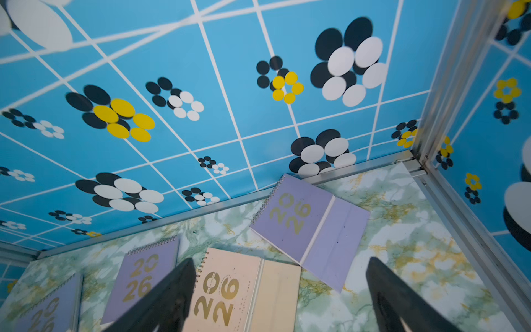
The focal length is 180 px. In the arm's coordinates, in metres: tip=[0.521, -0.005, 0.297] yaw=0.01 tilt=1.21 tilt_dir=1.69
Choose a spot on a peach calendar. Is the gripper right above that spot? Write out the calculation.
Peach calendar: pixel (229, 287)
Spot straight below the gripper: (321, 317)
Gap right in the image ≈ -0.168 m
Gap up in the image ≈ 0.044 m
Image right, in the arm's axes = (cos(yaw), sin(yaw)) = (cos(0.01), sin(0.01)) = (1.000, 0.010)
Image up, in the arm's axes = (-sin(yaw), cos(yaw)) = (-0.010, 1.000)
Move = gap right × image right + gap up × image up = -0.168 × (1.000, 0.010) + 0.044 × (-0.010, 1.000) = (-0.168, 0.042) m
Target = tip + move = (0.521, -0.005) + (-0.168, 0.042) = (0.353, 0.037) m
Length of the move = √((-0.168)² + 0.042²) = 0.173 m
Lined up (within 0.02 m)? 0.173 ≥ 0.02, so no
